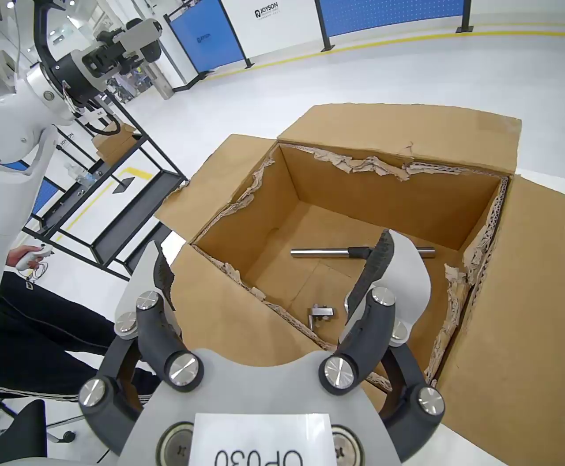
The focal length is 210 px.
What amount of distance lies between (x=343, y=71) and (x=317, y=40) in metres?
0.883

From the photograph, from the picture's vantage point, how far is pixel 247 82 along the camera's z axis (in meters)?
2.906

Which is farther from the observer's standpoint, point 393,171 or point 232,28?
point 232,28

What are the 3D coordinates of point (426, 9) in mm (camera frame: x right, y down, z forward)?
(1466, -2013, 1697)

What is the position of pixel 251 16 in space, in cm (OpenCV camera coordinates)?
(-22.9, -277.6, 264.3)

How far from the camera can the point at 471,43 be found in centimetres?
150.6

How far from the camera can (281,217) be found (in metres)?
0.450

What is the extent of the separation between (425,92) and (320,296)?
183.4cm

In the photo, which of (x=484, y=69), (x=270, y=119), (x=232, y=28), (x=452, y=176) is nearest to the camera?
(x=452, y=176)

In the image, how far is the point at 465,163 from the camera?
20.5 cm

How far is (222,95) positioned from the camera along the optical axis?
2.982 metres

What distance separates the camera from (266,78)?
274.7 centimetres

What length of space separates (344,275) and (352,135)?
0.733ft

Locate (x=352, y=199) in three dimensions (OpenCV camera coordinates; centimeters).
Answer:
(14.3, -4.7, 36.6)

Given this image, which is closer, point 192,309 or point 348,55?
point 192,309

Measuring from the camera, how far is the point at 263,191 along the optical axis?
14.72 inches

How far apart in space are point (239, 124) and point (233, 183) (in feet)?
7.339

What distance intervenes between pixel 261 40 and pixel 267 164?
3.541m

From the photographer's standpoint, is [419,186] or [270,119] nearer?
[419,186]

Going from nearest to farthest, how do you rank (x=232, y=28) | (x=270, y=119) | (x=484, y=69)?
(x=484, y=69)
(x=270, y=119)
(x=232, y=28)

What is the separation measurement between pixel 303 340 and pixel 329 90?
2320 mm

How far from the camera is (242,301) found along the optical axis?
0.230 meters

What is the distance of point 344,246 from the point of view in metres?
0.390
